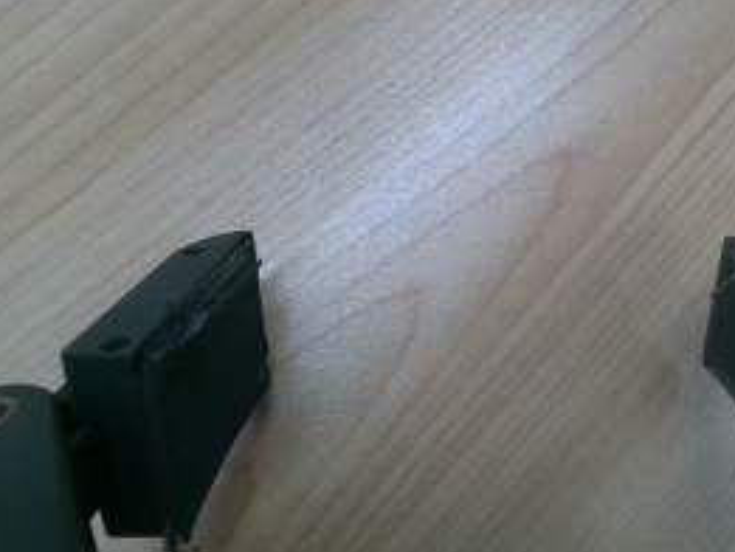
Relative to the camera, is the spot at [637, 176] nearer than the spot at [12, 395]? Reply YES or NO. -> NO
Where along the depth axis is the spot at [477, 353], counting from the camera? No need to be exact. -> Around 10cm
what depth is the spot at [415, 454] at
No need to be exact. -> Around 10cm
Camera-to-spot at [285, 170] range? No need to be exact. -> Around 11cm
